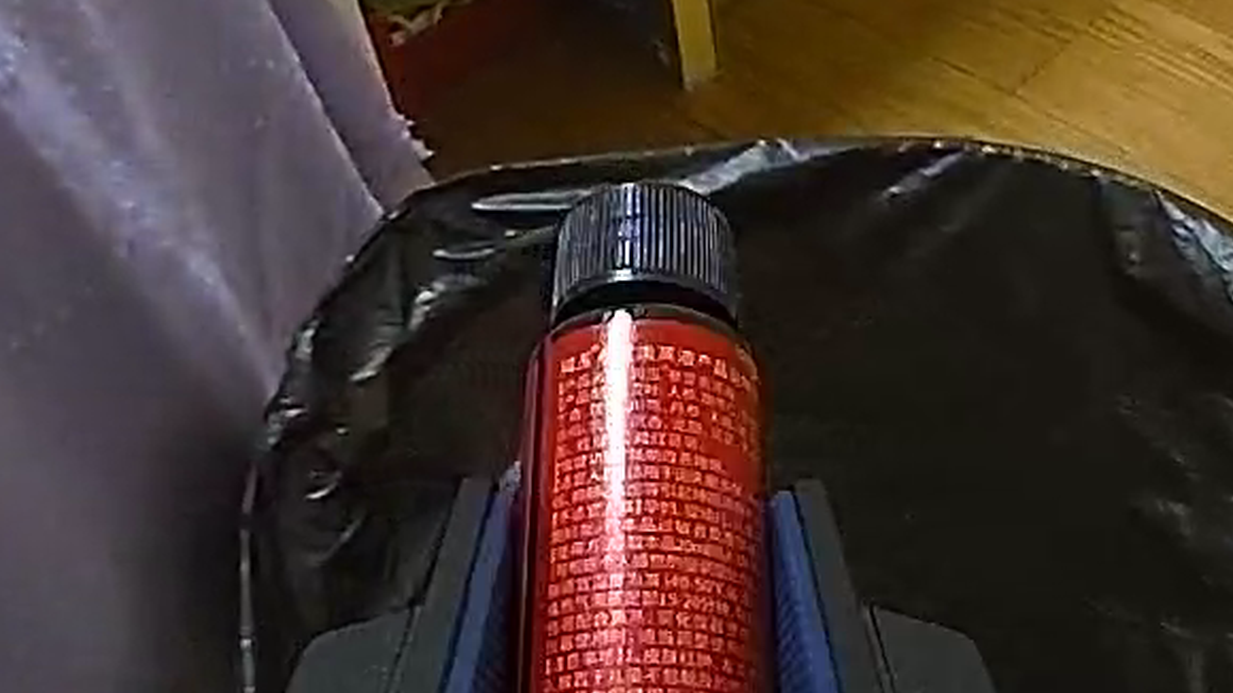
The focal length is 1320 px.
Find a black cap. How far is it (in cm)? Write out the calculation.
Position in the image: (647, 251)
Opposite edges: (556, 249), (732, 251)
Size in pixels = sqrt((732 - 556)**2 + (251 - 249)**2) = 176 px
True size ~ 1.8 cm
Depth = focal length * true size / size in pixels = 1320 * 1.8 / 176 = 13.5 cm
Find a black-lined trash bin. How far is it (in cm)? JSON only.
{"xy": [1176, 447], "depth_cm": 30.5}
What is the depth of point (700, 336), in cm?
12.4
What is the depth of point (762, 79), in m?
1.10
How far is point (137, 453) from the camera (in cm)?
27.7
